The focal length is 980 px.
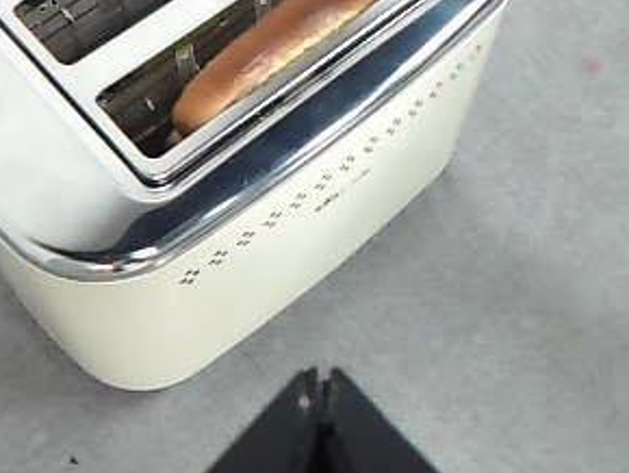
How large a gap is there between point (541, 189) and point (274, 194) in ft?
0.80

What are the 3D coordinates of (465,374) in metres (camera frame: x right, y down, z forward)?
(0.079, 0.072, 0.520)

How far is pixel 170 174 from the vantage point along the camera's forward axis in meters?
0.35

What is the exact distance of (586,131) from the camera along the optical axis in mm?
583

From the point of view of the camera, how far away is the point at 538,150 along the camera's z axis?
0.58 m

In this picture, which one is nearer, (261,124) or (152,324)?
(261,124)

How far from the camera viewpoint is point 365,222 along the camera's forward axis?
1.642ft

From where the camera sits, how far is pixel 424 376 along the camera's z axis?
0.52 metres

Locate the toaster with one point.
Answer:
(241, 226)

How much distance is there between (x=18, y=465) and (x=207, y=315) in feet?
0.44

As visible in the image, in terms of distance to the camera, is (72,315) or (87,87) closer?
(87,87)

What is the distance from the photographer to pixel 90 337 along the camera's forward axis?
427mm

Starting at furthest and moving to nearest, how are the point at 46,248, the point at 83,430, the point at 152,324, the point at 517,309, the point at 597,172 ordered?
the point at 597,172, the point at 517,309, the point at 83,430, the point at 152,324, the point at 46,248

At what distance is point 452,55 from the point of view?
0.40 metres

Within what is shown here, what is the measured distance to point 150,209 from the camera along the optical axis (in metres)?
0.35

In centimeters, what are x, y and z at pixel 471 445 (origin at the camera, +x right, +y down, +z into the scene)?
(8.0, 10.6, 50.5)

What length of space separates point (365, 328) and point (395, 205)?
6.8 cm
